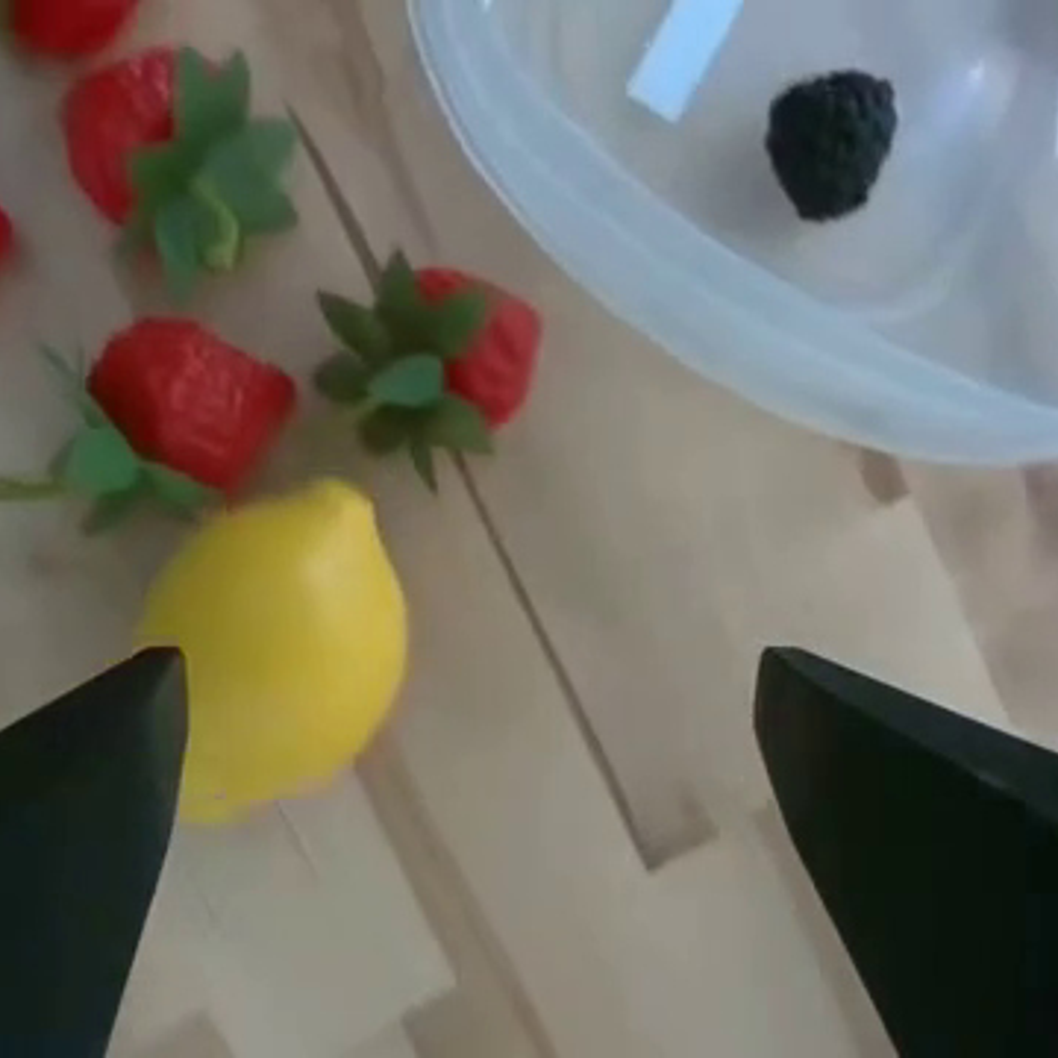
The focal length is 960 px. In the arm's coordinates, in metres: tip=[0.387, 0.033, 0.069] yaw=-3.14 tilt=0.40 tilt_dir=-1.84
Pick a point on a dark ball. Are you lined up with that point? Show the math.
Dark ball: at (833, 139)
Spot straight below the gripper: (421, 633)
Error right in the picture ≈ 0.075 m
Error up in the picture ≈ 0.093 m
Picture right, in the arm's axes = (cos(yaw), sin(yaw)) = (cos(-3.14), sin(-3.14)) = (-1.000, -0.002)
Picture up, in the arm's axes = (-sin(yaw), cos(yaw)) = (0.002, -1.000)
Move = error right × picture right + error up × picture up = 0.075 × (-1.000, -0.002) + 0.093 × (0.002, -1.000) = (-0.075, -0.093) m
Goal = tip + move = (0.387, 0.033) + (-0.075, -0.093) = (0.312, -0.060) m
Distance to move = √((-0.075)² + (-0.093)²) = 0.119 m
Lined up (within 0.02 m)? 0.119 ≥ 0.02, so no
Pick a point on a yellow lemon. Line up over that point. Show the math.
Yellow lemon: at (274, 648)
Spot straight below the gripper: (421, 633)
Error right in the picture ≈ -0.027 m
Error up in the picture ≈ 0.001 m
Picture right, in the arm's axes = (cos(yaw), sin(yaw)) = (cos(-3.14), sin(-3.14)) = (-1.000, -0.002)
Picture up, in the arm's axes = (-sin(yaw), cos(yaw)) = (0.002, -1.000)
Move = error right × picture right + error up × picture up = -0.027 × (-1.000, -0.002) + 0.001 × (0.002, -1.000) = (0.027, -0.001) m
Goal = tip + move = (0.387, 0.033) + (0.027, -0.001) = (0.414, 0.032) m
Distance to move = √(0.027² + (-0.001)²) = 0.027 m
Already lined up (within 0.02 m)? 0.027 ≥ 0.02, so no
